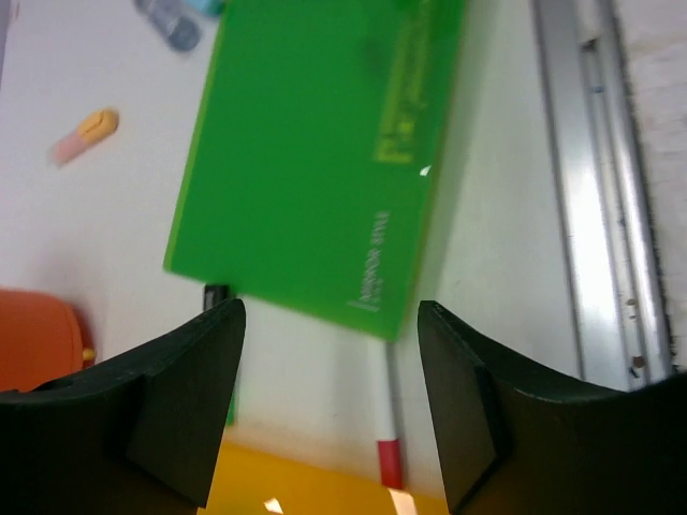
foreground pick, pixel (570,83) vs pixel (137,65): Pixel (570,83)
pixel (23,322) depth estimate: 356 mm
farther target (pixel (4,114), pixel (530,207)): Pixel (4,114)
sensor-to-pixel (206,395) distance: 112 mm
